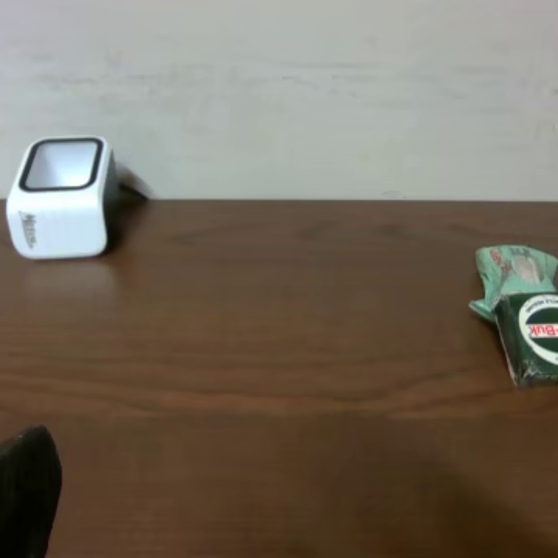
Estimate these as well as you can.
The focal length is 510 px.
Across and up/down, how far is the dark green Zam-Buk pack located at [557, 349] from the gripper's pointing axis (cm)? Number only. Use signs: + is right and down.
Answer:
17, 11
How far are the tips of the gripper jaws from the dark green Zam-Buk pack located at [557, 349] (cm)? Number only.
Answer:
30
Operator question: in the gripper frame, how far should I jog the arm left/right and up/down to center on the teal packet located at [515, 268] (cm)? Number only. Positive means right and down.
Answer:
17, 10
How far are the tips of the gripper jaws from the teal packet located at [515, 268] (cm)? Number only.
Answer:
37
